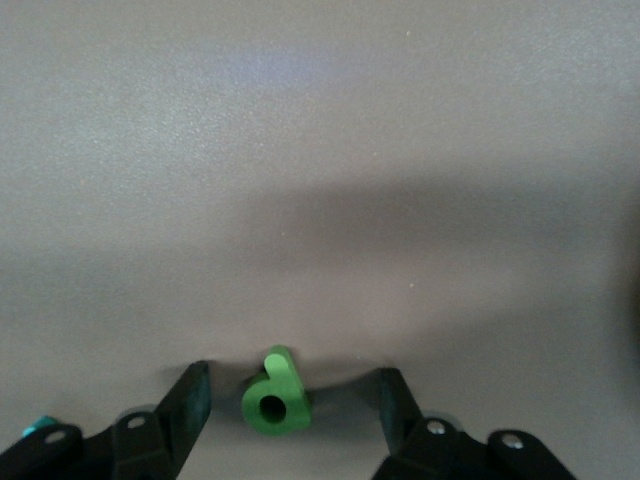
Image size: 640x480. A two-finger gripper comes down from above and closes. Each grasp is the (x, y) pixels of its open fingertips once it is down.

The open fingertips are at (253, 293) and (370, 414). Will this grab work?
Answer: No

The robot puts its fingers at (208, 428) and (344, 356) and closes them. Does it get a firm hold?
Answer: Yes

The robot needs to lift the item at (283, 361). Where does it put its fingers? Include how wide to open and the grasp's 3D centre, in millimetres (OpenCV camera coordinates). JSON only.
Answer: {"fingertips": [[217, 407], [329, 371]], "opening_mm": 47, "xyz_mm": [-20, 58, 150]}

